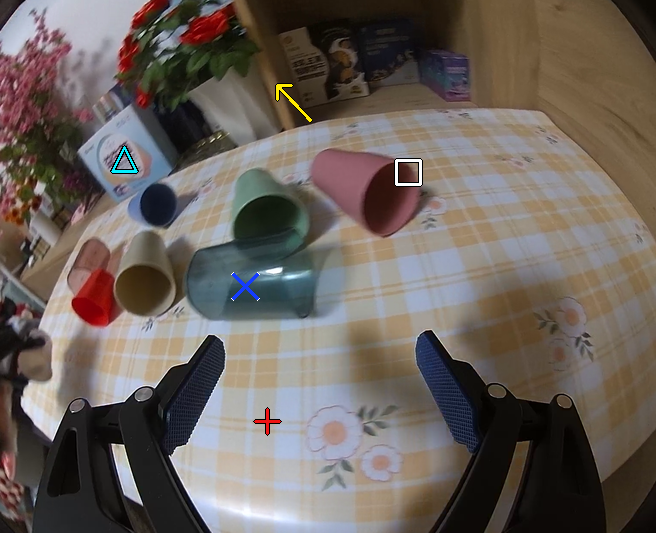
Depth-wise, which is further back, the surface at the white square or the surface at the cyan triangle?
The surface at the cyan triangle.

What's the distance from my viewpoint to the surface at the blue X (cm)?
18.1 cm.

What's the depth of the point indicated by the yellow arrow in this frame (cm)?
38.4 cm.

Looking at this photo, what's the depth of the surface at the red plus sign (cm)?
17.0 cm.

